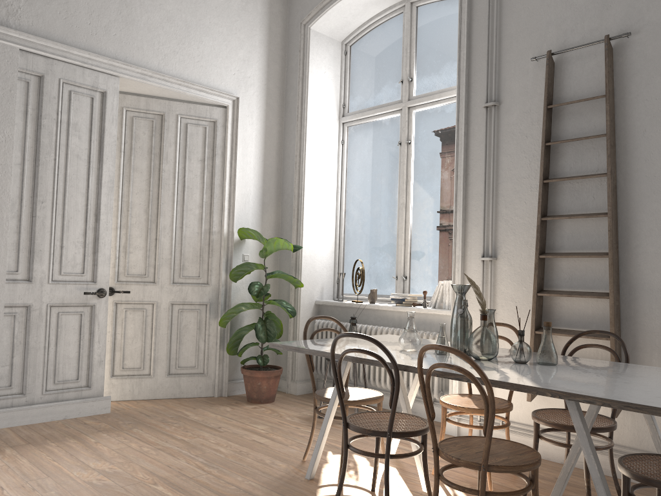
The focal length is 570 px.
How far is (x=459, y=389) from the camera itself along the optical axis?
4.36 m

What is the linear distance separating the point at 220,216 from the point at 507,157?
108 inches

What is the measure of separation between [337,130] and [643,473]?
4607 millimetres

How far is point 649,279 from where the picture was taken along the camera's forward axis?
11.4 ft

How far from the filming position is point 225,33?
5590 mm

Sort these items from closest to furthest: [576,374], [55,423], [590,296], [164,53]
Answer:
[576,374] < [590,296] < [55,423] < [164,53]

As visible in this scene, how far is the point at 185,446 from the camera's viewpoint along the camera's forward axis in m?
3.88

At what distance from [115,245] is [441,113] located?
321 centimetres

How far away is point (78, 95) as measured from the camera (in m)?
4.64

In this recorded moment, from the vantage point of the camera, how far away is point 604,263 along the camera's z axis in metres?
3.68

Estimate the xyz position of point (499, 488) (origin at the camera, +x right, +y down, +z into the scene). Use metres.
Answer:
(0.97, 1.35, 3.29)

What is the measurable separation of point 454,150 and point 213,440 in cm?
316

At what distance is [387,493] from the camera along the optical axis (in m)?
2.70

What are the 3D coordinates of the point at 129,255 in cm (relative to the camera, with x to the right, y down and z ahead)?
(-185, 2, 526)

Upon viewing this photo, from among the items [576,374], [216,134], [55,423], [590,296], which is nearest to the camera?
[576,374]

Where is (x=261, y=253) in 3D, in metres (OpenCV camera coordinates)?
(-0.65, 0.01, 5.43)

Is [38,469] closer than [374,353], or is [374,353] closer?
[374,353]

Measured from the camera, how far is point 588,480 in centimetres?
294

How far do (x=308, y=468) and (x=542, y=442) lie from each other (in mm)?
1660

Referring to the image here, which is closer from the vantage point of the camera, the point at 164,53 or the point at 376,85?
the point at 164,53

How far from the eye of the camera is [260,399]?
525 cm

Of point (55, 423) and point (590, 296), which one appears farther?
point (55, 423)

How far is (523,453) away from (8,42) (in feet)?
14.4
